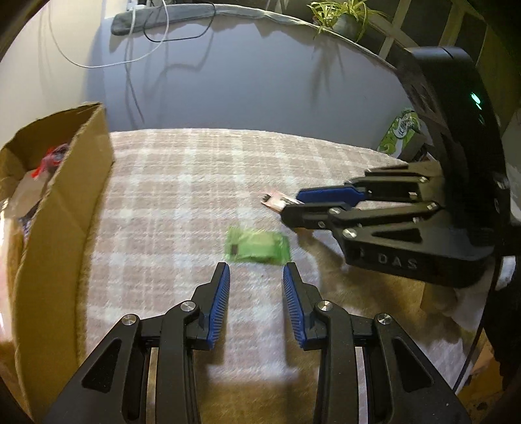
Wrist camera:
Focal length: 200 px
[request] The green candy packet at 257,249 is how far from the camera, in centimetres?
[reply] 14 centimetres
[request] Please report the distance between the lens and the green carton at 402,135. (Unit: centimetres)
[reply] 64 centimetres
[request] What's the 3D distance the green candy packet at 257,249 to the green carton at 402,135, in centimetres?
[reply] 88 centimetres
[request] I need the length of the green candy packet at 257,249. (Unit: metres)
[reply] 0.05 metres
